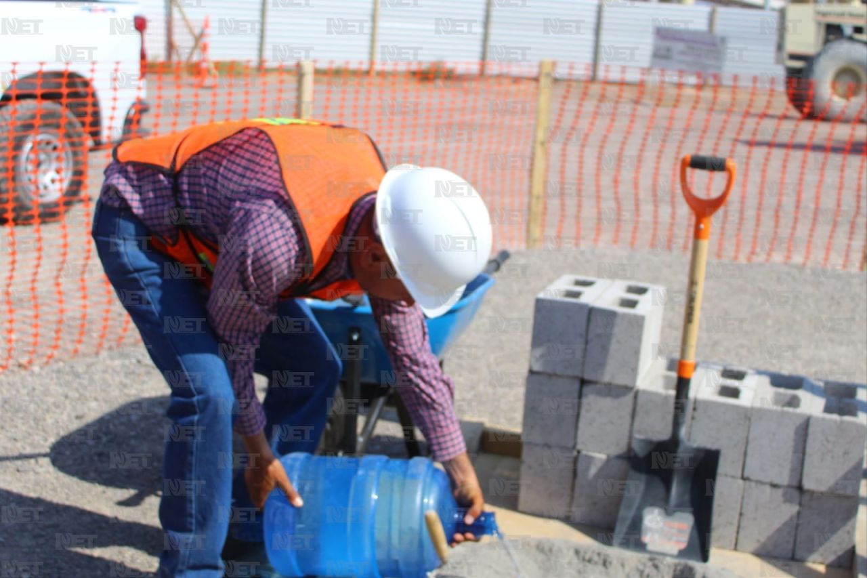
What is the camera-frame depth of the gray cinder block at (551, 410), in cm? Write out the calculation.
Edges: (555, 375), (548, 446)
True size across the line of sight: about 30.7 cm
Size in pixels = sqrt((555 - 548)^2 + (446 - 375)^2) = 71 px
Focal length: about 1030 px
Depth = focal length * true size / size in pixels = 1030 * 30.7 / 71 = 445.4 cm
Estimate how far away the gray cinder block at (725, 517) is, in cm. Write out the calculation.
Edges: (730, 476), (721, 548)
True size across the line of sight: about 30.2 cm
Size in pixels = sqrt((730 - 721)^2 + (548 - 476)^2) = 73 px
Depth = focal length * true size / size in pixels = 1030 * 30.2 / 73 = 426.1 cm
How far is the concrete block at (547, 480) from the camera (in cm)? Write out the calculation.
Edges: (551, 447), (542, 516)
True size across the line of sight: about 30.9 cm
Size in pixels = sqrt((551 - 542)^2 + (516 - 447)^2) = 70 px
Depth = focal length * true size / size in pixels = 1030 * 30.9 / 70 = 454.7 cm
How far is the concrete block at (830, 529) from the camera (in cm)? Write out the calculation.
Edges: (830, 493), (822, 564)
True size across the line of sight: about 29.1 cm
Size in pixels = sqrt((830 - 822)^2 + (564 - 493)^2) = 71 px
Depth = focal length * true size / size in pixels = 1030 * 29.1 / 71 = 422.2 cm
